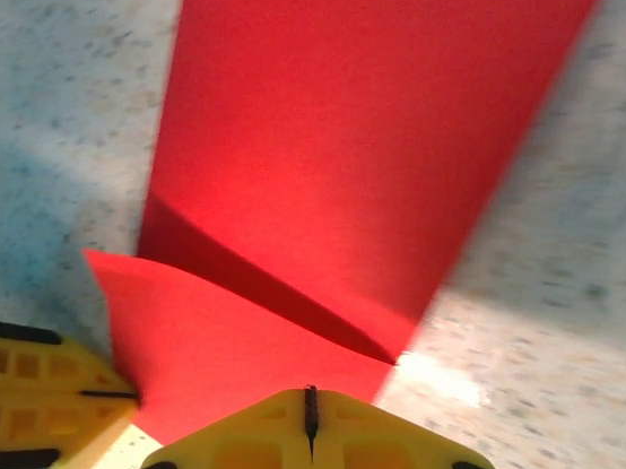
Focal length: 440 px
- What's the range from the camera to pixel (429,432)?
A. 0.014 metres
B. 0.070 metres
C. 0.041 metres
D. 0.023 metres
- B
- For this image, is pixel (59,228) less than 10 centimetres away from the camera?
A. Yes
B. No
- B
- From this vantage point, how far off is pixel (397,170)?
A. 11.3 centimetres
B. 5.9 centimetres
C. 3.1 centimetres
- A
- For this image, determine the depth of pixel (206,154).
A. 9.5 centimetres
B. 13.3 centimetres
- B
